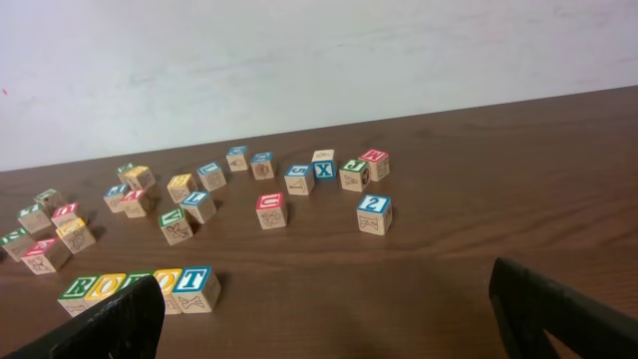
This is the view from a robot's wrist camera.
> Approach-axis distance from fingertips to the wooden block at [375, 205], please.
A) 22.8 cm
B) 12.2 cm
A)
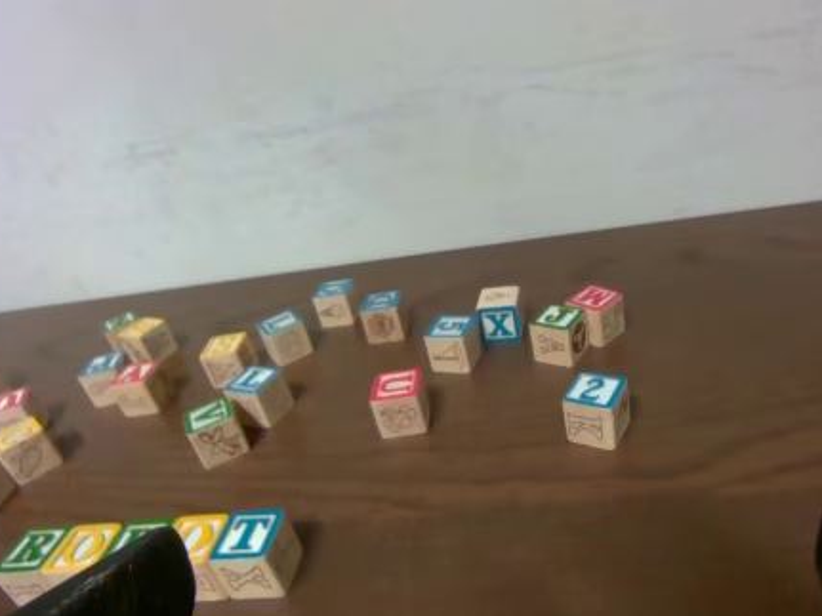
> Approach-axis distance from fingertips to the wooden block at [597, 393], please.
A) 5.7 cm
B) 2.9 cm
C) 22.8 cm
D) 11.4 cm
C)
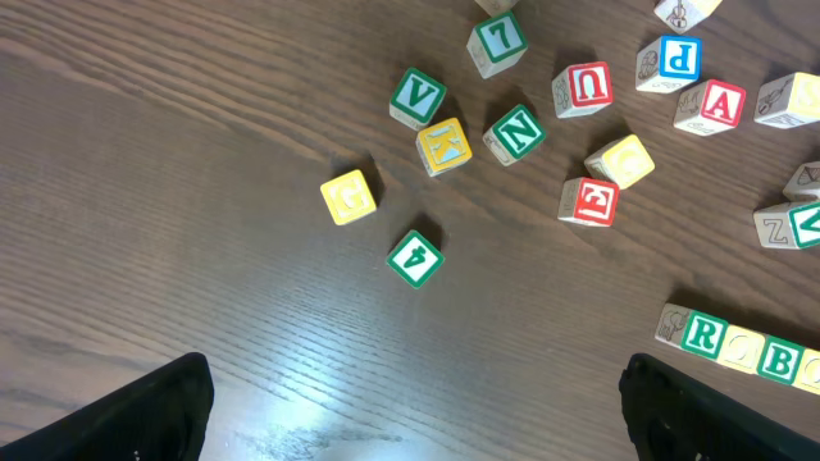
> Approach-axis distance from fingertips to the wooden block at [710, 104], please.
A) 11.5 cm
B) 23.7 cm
B)
